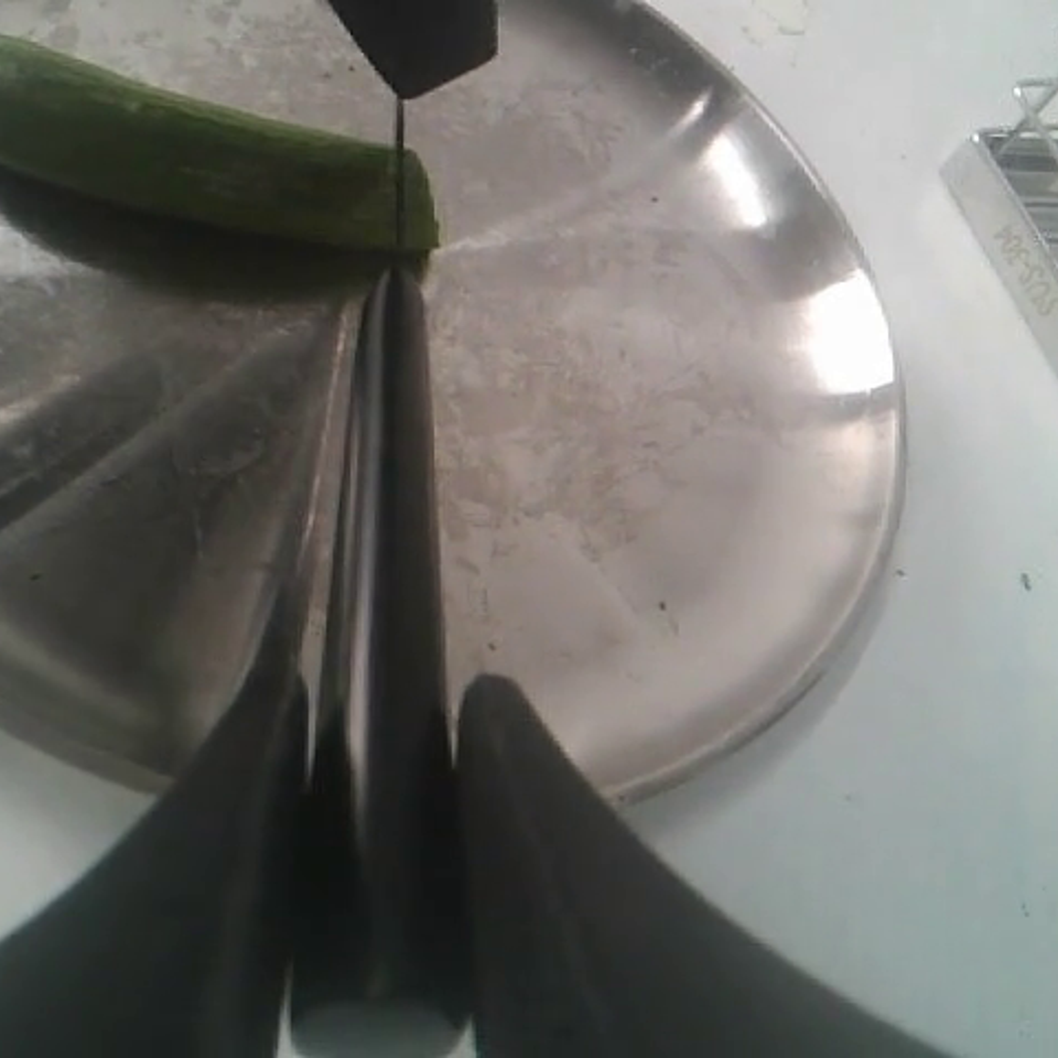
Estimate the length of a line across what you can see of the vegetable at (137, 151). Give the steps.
Actual span ≈ 2.5 cm
Opposite edges: (122, 205), (156, 89)
Span in pixels = √((156 − 122)² + (205 − 89)²) = 121 px
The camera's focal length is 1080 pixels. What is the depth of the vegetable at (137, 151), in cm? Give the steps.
Distance = focal length × actual span / span in pixels = 1080 × 2.5 / 121 = 22.3 cm
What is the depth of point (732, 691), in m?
0.213
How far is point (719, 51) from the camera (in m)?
0.340
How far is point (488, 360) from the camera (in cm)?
24.5
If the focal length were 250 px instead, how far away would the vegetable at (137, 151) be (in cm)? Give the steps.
Distance = focal length × actual span / span in pixels = 250 × 2.5 / 121 = 5.2 cm
